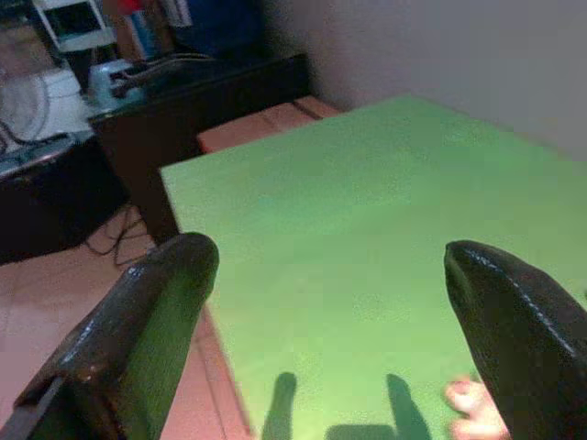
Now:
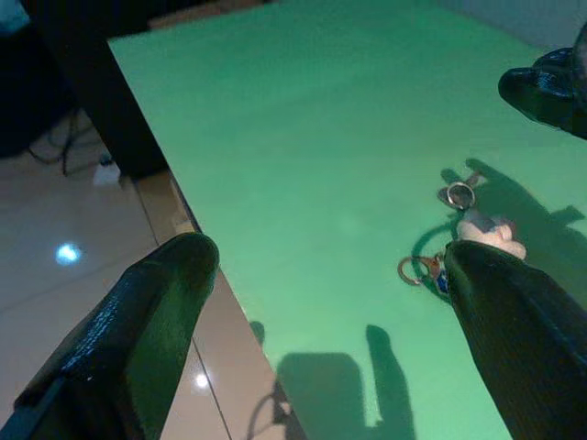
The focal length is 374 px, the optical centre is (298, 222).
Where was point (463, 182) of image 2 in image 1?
hidden
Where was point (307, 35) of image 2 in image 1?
[349, 156]
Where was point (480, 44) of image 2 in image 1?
[527, 164]
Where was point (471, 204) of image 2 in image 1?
hidden
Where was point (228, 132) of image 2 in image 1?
[272, 268]
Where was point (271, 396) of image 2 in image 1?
out of view
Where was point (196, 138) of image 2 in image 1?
[240, 275]
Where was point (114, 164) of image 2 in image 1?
hidden
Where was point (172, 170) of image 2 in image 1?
[215, 313]
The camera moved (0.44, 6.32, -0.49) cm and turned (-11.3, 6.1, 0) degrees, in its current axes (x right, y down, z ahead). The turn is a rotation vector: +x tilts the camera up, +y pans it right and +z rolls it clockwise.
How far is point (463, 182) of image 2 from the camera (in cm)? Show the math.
Match in image 1: hidden, so can't triangulate
Depth ≈ 30.8 cm
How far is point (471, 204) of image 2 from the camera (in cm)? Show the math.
Match in image 1: hidden, so can't triangulate
Depth ≈ 29.6 cm
